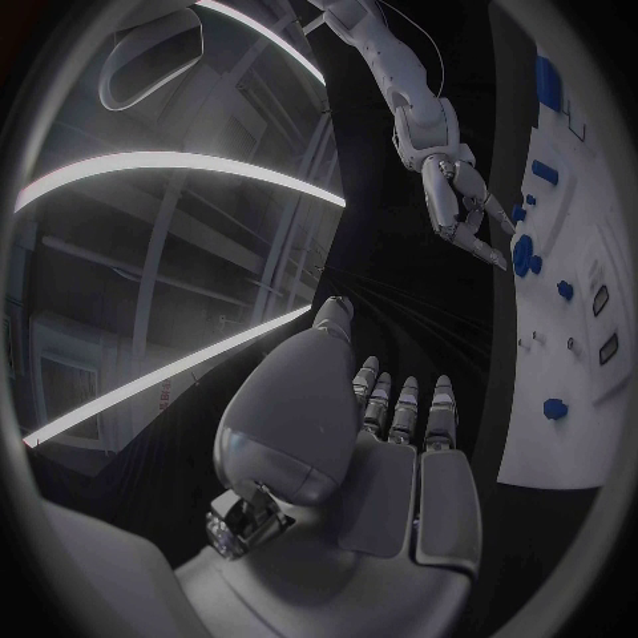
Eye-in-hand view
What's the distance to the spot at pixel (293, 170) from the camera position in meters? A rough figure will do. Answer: 2.3 meters
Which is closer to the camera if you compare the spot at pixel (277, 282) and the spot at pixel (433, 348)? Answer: the spot at pixel (433, 348)
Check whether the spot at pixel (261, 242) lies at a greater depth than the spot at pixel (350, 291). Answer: yes
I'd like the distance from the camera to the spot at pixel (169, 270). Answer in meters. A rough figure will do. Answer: 1.5 meters
